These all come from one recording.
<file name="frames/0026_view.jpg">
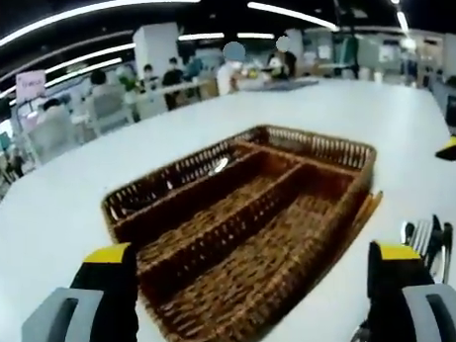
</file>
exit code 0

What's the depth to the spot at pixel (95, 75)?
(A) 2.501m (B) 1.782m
(B) 1.782m
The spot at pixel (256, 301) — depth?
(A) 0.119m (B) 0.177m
(A) 0.119m
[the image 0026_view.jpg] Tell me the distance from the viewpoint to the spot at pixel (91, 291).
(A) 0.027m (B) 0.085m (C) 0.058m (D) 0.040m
(C) 0.058m
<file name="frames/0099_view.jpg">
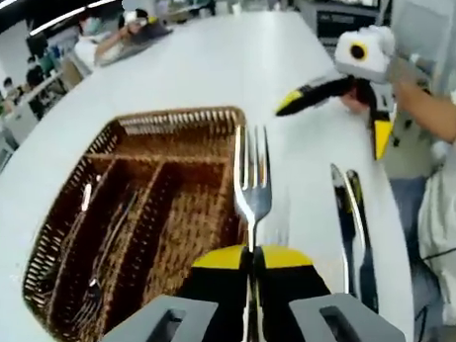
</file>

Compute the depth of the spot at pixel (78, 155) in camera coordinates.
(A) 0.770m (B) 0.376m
(B) 0.376m
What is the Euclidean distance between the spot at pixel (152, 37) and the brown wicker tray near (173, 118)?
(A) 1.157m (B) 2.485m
(A) 1.157m
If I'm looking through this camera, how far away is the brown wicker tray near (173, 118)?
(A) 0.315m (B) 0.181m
(A) 0.315m
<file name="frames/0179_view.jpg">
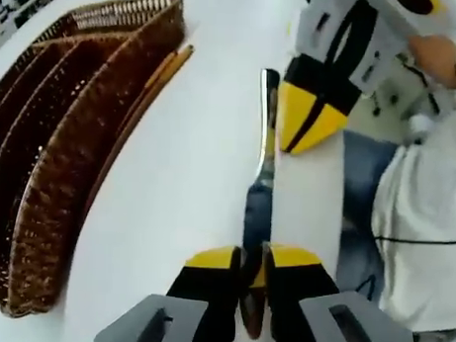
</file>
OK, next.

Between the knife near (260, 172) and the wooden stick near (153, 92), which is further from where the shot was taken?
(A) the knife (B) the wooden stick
(B) the wooden stick
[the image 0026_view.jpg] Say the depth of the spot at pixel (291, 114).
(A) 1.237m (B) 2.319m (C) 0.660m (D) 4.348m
(C) 0.660m
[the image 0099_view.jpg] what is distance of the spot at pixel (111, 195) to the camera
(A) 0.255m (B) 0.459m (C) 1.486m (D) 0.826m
(A) 0.255m
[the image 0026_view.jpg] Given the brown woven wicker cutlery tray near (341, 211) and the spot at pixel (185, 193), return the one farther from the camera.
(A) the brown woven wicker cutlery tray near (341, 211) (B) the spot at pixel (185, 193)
(B) the spot at pixel (185, 193)
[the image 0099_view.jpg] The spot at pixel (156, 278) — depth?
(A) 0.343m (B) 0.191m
(B) 0.191m
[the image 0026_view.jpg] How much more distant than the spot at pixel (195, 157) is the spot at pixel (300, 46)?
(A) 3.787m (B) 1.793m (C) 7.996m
(A) 3.787m
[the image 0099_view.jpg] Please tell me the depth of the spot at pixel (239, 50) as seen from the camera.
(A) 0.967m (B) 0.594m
(B) 0.594m
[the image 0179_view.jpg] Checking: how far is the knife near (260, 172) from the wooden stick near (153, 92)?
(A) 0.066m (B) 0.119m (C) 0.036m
(B) 0.119m
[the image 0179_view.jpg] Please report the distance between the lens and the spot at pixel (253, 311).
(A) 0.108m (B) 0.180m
(A) 0.108m
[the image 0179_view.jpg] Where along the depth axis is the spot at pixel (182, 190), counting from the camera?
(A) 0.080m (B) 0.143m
(B) 0.143m
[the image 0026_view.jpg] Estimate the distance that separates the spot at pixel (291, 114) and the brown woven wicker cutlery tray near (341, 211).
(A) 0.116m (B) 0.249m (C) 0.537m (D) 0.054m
(C) 0.537m
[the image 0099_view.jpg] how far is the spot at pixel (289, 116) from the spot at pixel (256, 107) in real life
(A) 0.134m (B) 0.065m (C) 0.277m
(B) 0.065m
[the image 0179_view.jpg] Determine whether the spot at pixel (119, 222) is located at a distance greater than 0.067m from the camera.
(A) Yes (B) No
(A) Yes
